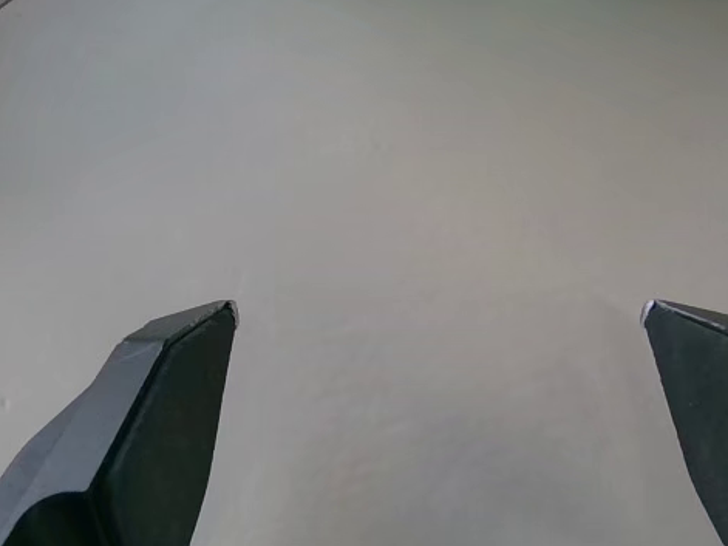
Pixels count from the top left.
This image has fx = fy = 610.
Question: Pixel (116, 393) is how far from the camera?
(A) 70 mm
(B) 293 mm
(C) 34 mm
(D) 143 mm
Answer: (A) 70 mm

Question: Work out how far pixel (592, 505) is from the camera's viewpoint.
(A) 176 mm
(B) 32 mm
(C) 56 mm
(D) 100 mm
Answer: (D) 100 mm

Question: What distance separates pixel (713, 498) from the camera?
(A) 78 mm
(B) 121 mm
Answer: (A) 78 mm

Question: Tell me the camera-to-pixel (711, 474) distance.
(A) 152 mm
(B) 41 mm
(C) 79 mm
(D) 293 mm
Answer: (C) 79 mm

